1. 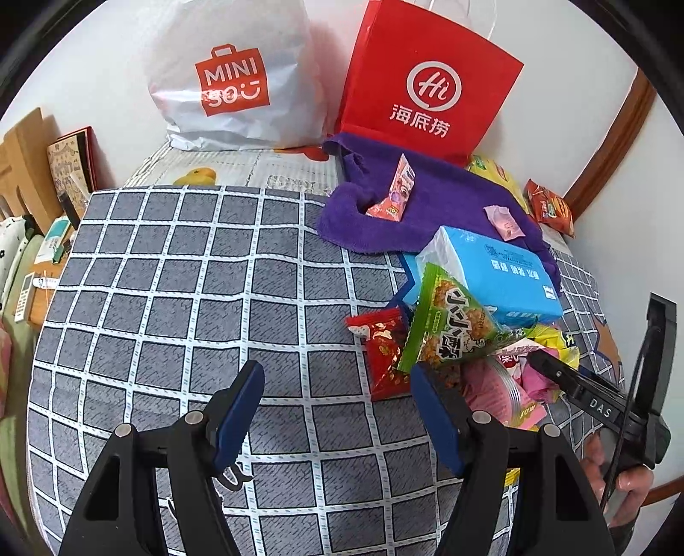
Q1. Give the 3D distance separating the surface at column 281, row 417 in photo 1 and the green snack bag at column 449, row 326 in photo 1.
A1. 0.121m.

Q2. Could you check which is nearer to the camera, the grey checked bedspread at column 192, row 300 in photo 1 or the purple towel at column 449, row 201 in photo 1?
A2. The grey checked bedspread.

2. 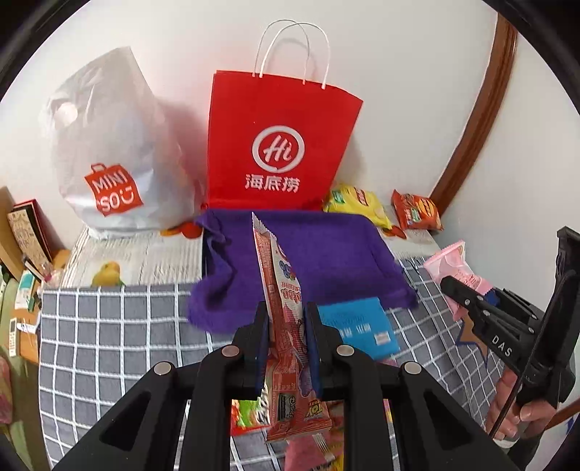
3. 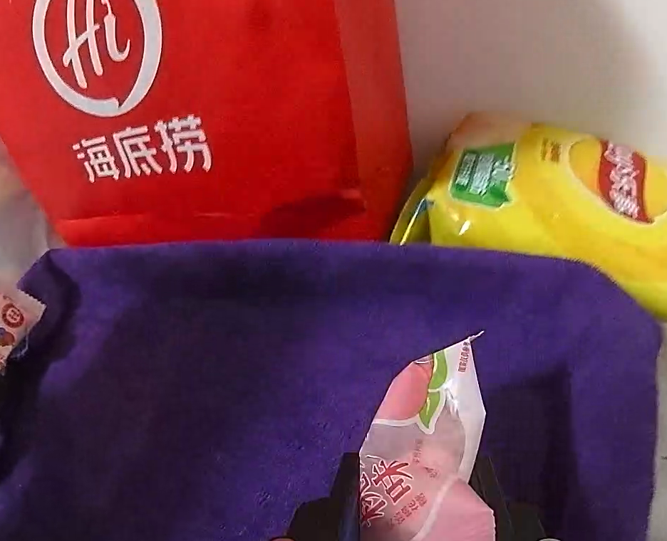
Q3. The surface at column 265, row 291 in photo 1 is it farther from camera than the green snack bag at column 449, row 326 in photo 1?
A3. Yep.

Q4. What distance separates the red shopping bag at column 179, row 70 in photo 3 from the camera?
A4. 0.157m.

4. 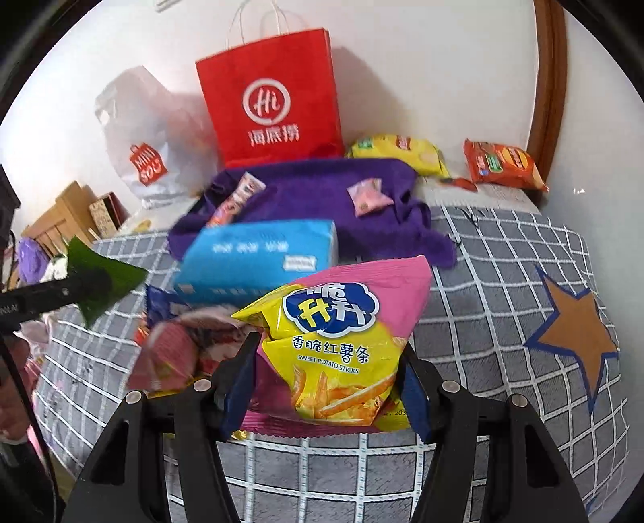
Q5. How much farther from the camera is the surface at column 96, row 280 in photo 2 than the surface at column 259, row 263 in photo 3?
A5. 0.053m.

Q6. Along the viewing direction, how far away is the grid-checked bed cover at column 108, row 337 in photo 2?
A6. 0.214m.

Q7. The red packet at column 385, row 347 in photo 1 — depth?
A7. 0.177m.

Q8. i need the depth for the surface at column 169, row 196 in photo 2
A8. 0.322m.

